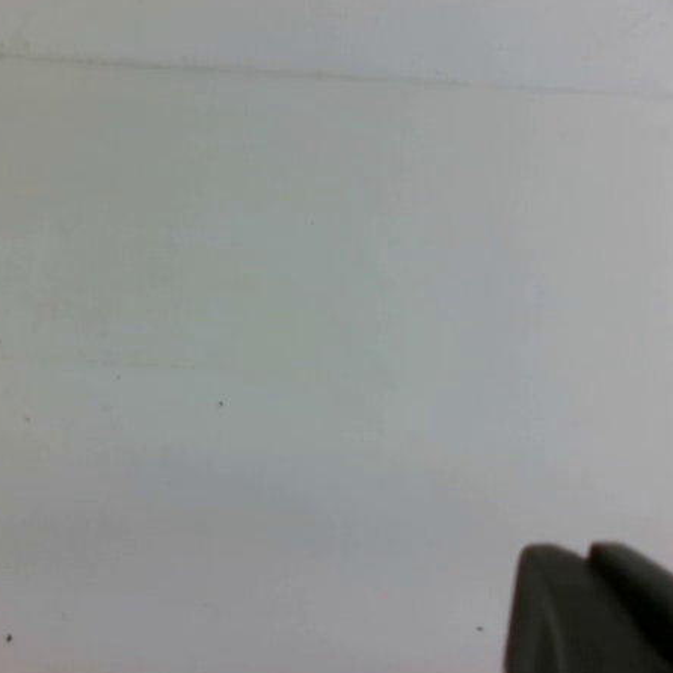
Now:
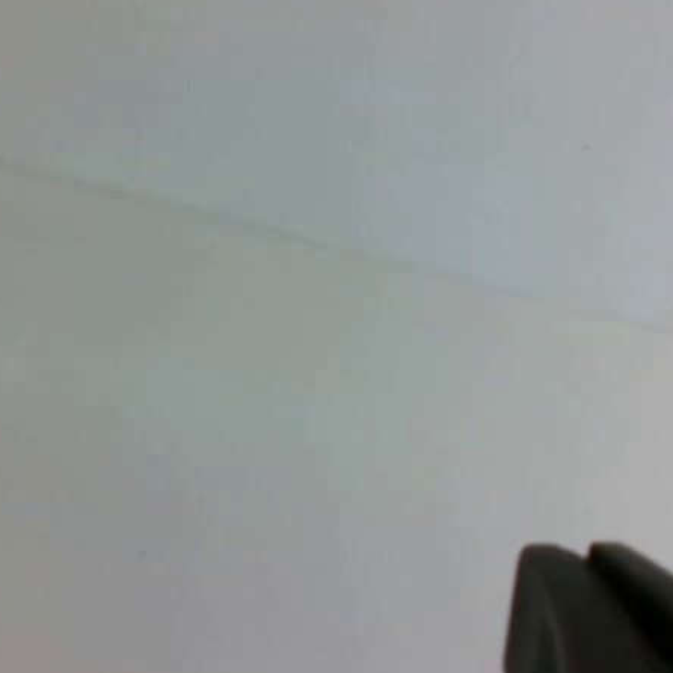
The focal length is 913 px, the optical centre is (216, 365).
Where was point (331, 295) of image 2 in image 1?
[384, 126]
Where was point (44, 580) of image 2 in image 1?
[113, 440]
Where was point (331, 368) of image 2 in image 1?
[398, 194]
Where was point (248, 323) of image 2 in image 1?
[296, 166]
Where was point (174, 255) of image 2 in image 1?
[202, 116]
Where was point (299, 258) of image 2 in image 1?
[341, 98]
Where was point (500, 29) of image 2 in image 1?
out of view
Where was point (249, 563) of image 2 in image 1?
[344, 393]
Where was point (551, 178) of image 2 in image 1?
out of view
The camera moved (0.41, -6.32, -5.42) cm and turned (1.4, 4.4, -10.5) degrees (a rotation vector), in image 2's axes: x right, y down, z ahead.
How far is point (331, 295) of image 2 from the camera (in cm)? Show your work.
In image 1: (384, 126)
Lens distortion: small
Corrected for the turn = (384, 126) rotated by (-1.4, -4.4, 10.5) degrees = (350, 180)
Parallax in y = 180 − 295 = -115 px
Pixels from centre = 180 − 365 = -185 px
Depth = (focal length × move down − pixels from centre × move ahead) / parallax = (913 × (-6.32) − (-185) × (-5.42)) / (-115) = (-5770.16 − 1002.7) / (-115) = -6772.86 / (-115) = 58.9 cm
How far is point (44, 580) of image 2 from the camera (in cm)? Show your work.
In image 1: (113, 440)
Lens distortion: small
Corrected for the turn = (113, 440) rotated by (-1.4, -4.4, 10.5) degrees = (27, 437)
Parallax in y = 437 − 580 = -143 px
Pixels from centre = 437 − 365 = 72 px
Depth = (focal length × move down − pixels from centre × move ahead) / parallax = (913 × (-6.32) − 72 × (-5.42)) / (-143) = (-5770.16 − (-390.24)) / (-143) = -5379.92 / (-143) = 37.6 cm
